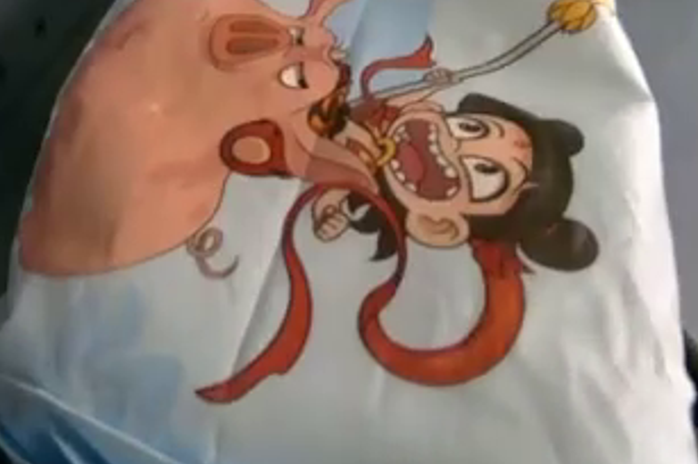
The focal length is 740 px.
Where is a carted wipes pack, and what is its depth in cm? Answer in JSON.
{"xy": [323, 355], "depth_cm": 6.2}
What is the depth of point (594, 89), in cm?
7.4
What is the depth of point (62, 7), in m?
0.25
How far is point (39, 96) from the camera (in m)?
0.25
